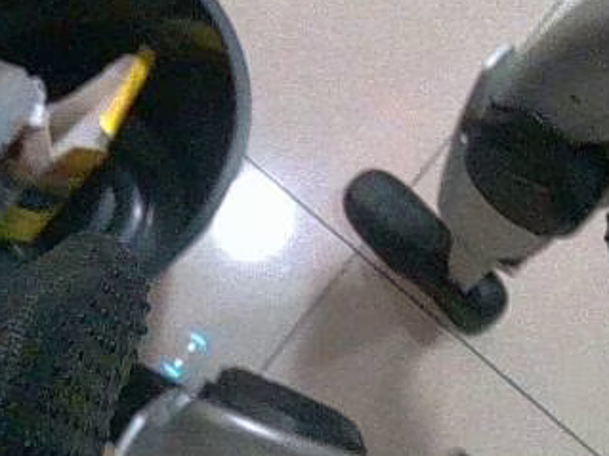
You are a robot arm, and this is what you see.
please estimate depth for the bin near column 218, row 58 512 mm
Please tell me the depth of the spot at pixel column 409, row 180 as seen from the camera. 745 mm
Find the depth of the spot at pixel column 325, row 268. 719 mm
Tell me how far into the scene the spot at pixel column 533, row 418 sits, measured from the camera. 728 mm
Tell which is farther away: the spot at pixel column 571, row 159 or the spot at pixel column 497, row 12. the spot at pixel column 497, row 12
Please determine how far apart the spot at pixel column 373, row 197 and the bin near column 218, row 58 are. 250 mm
